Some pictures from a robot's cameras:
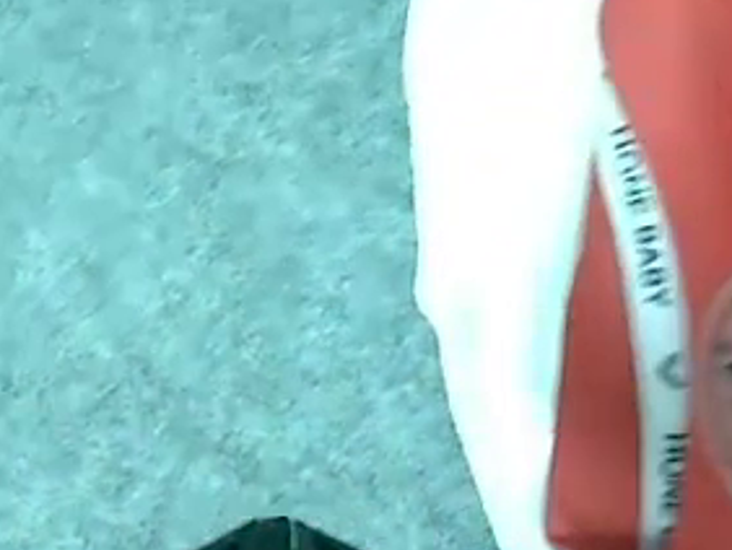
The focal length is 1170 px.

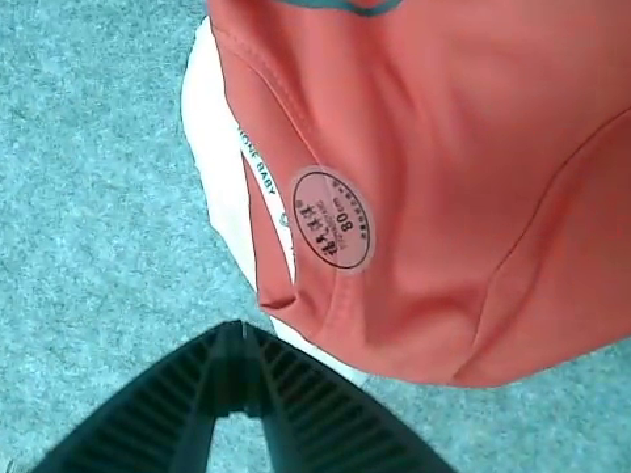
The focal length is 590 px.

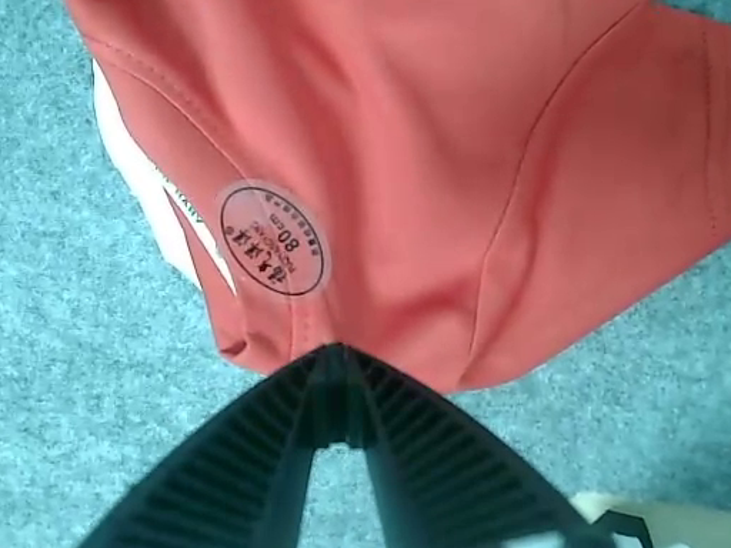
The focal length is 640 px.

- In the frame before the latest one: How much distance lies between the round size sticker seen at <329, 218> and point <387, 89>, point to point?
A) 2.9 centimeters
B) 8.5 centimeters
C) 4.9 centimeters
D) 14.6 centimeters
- C
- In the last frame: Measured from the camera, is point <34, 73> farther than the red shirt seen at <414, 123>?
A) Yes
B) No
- A
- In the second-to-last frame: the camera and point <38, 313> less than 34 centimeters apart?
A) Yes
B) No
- A
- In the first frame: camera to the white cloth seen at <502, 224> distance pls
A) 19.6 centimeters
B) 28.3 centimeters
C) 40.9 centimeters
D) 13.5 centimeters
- A
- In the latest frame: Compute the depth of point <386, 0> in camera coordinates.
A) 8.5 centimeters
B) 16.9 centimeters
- B
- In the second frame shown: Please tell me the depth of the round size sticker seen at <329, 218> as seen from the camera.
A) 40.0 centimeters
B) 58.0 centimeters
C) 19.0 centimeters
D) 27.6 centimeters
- C
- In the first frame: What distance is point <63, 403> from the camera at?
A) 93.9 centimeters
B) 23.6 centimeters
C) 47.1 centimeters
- B
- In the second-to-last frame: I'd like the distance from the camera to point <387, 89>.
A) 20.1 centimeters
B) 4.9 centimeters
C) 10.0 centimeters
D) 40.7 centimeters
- A
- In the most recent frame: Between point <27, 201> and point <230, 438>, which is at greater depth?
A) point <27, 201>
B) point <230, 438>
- A
